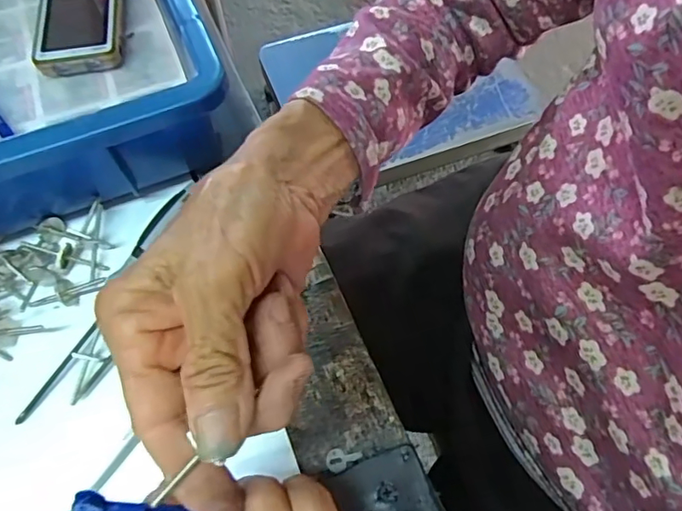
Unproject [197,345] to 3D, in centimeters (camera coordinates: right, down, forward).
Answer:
(-4.5, 2.8, 16.6)

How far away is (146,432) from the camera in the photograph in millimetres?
174

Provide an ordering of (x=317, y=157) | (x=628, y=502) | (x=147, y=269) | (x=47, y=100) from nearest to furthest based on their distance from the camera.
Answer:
(x=147, y=269), (x=317, y=157), (x=628, y=502), (x=47, y=100)

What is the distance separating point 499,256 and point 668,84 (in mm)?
118

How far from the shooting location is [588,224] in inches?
8.89

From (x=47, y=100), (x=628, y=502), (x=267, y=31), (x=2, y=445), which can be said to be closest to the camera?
(x=628, y=502)

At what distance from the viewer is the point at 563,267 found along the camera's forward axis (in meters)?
0.24

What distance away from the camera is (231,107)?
340mm

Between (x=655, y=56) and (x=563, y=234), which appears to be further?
(x=563, y=234)

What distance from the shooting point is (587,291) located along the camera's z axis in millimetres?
241

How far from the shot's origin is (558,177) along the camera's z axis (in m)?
0.25

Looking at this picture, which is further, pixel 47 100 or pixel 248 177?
pixel 47 100

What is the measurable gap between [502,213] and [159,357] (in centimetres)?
18.4

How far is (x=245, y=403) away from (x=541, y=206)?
16.5 cm

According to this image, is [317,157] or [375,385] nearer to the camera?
[317,157]

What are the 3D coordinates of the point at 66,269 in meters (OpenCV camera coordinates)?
(-0.156, 0.007, 0.298)

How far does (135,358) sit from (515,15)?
250mm

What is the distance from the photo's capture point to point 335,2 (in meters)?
1.44

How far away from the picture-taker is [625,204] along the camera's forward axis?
8.51 inches

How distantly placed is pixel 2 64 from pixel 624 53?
1.289ft

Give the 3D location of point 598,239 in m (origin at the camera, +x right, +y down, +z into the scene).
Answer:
(0.109, -0.007, 0.221)

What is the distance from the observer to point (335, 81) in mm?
239
